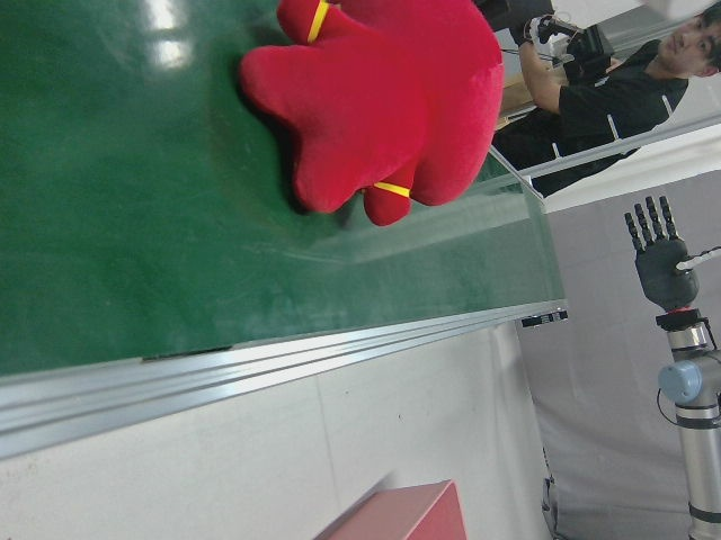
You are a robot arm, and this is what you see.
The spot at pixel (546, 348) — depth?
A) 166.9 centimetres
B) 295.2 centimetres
A) 166.9 centimetres
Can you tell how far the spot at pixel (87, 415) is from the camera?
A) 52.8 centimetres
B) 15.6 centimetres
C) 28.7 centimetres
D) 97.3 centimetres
B) 15.6 centimetres
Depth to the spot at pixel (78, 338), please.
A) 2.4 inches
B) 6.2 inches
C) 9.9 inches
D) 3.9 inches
B) 6.2 inches
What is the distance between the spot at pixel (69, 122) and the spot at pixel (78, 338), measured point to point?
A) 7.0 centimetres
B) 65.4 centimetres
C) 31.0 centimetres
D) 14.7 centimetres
A) 7.0 centimetres
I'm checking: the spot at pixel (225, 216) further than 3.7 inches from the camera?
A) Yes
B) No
A) Yes
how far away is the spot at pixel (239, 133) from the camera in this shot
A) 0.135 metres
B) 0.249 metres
B) 0.249 metres
